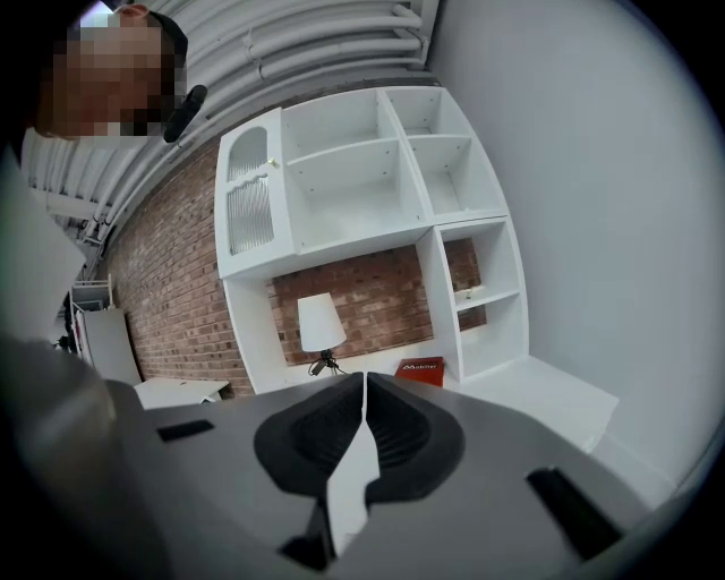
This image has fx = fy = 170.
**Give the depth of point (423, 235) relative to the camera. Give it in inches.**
22.4 in.

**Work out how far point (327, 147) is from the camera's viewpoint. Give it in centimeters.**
69.4 cm.

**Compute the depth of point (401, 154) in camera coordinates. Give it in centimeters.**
48.9 cm.

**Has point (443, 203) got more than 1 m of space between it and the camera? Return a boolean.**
False

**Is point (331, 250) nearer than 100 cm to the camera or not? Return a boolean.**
True

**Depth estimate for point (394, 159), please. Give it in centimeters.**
55.7 cm.

